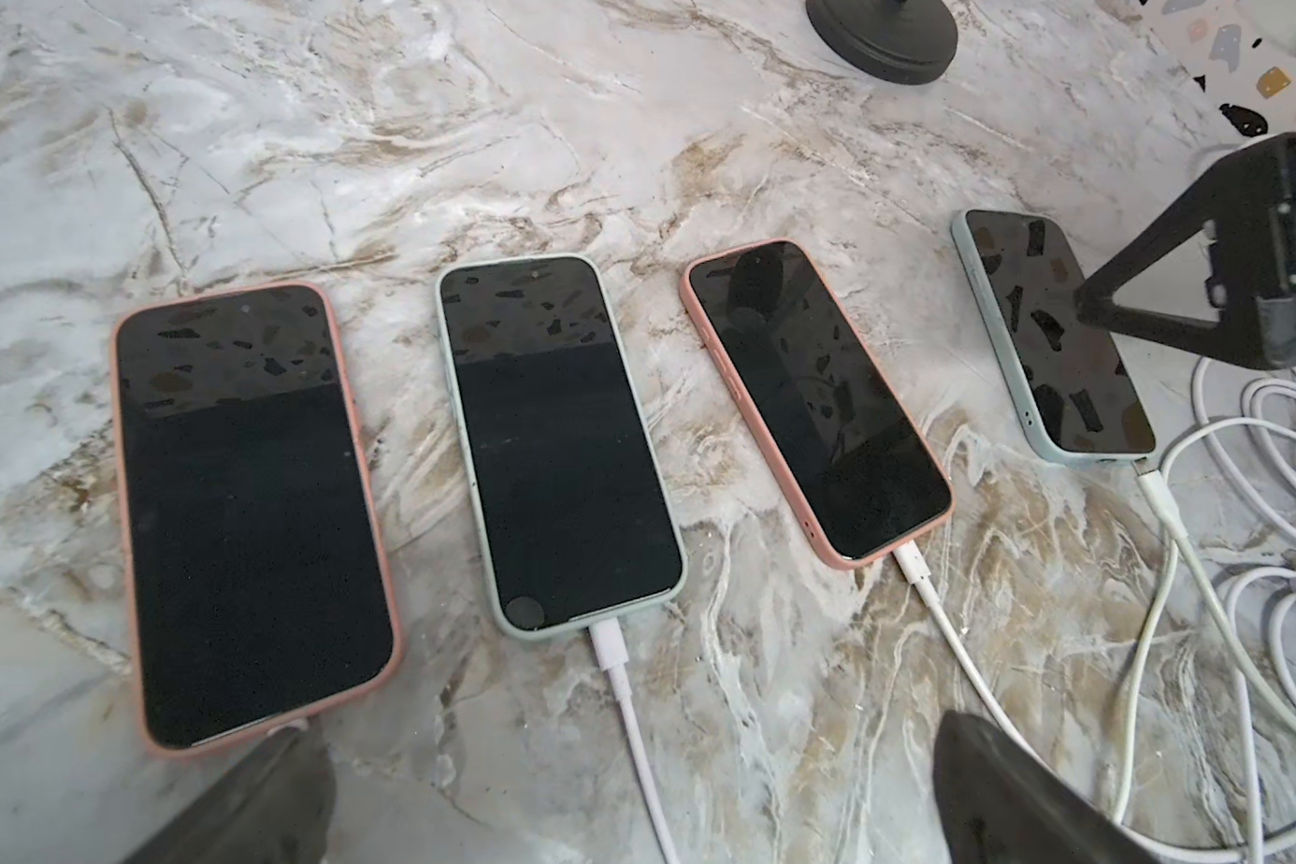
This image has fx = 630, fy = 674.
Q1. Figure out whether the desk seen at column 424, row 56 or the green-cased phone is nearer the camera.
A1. The green-cased phone.

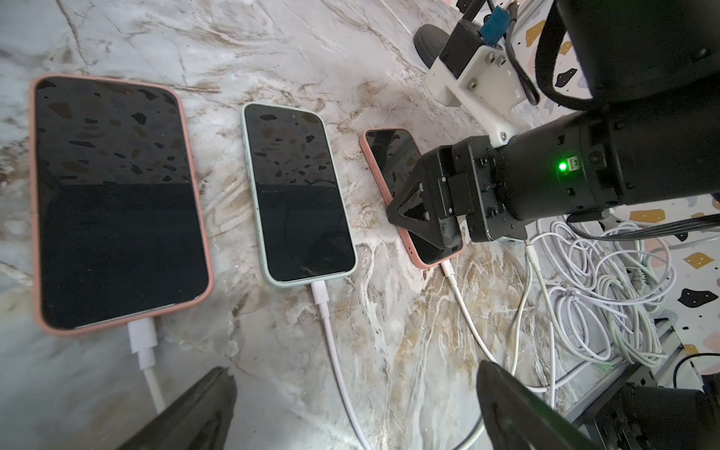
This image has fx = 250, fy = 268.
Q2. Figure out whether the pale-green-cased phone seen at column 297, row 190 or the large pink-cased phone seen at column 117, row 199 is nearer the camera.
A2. The large pink-cased phone.

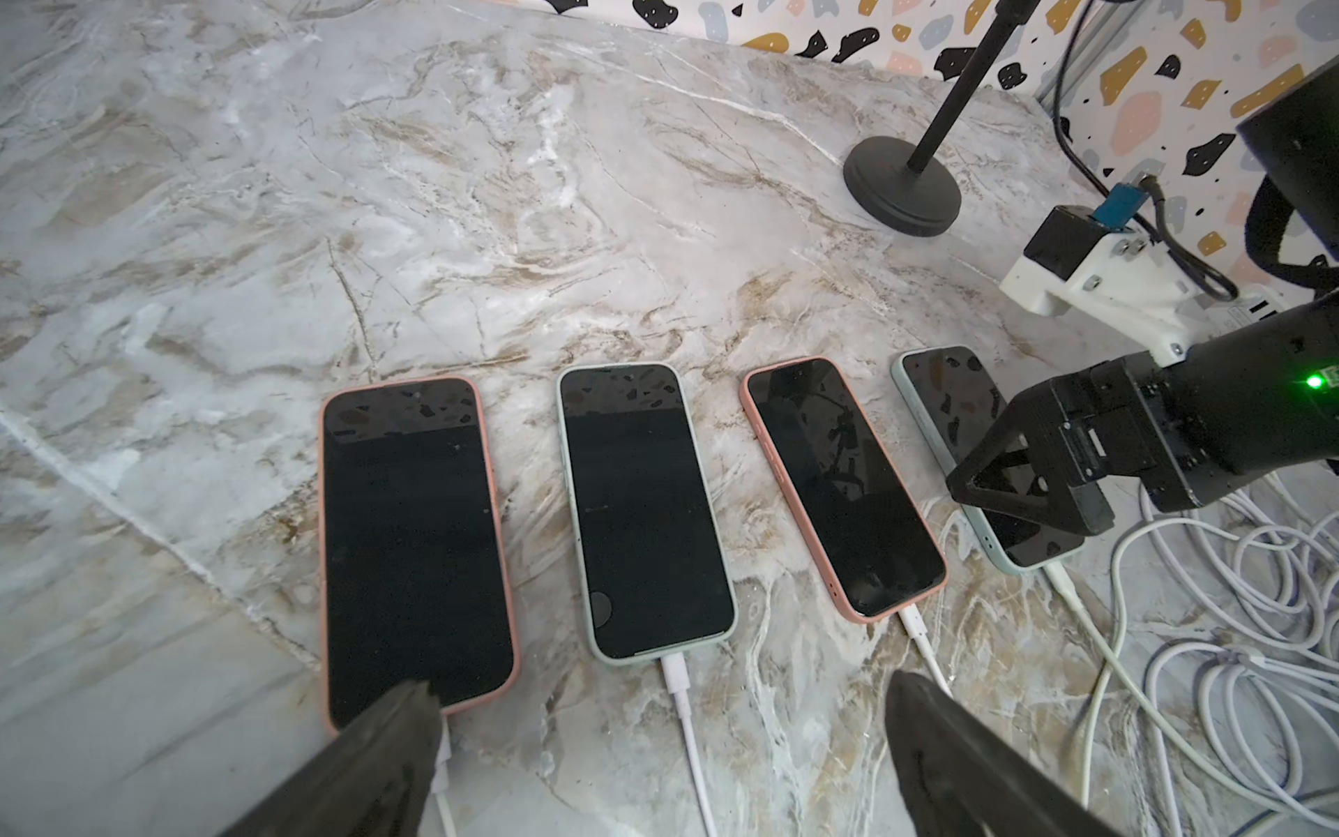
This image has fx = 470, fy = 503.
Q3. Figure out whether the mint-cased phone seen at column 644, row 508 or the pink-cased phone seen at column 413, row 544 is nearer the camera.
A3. The pink-cased phone.

